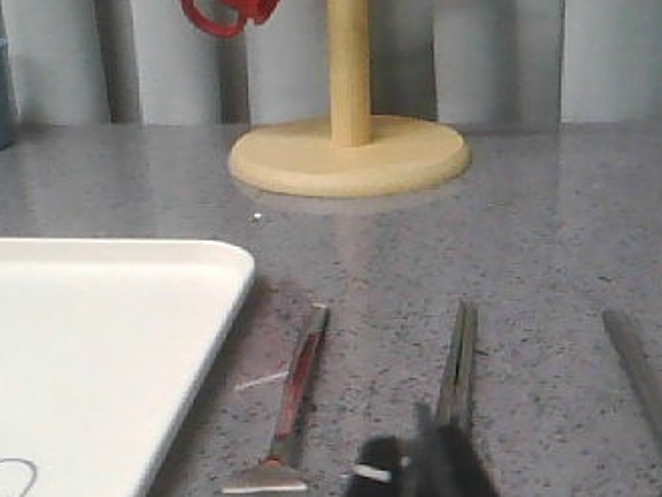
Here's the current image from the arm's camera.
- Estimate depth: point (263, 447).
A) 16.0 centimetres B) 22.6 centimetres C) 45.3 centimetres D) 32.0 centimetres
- D) 32.0 centimetres
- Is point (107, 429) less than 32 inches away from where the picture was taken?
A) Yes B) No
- A) Yes
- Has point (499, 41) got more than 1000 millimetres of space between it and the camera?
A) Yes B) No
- B) No
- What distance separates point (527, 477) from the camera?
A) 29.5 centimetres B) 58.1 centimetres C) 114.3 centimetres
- A) 29.5 centimetres
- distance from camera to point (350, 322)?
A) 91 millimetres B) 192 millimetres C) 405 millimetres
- C) 405 millimetres
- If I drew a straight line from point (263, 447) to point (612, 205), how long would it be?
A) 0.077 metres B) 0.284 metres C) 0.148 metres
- B) 0.284 metres
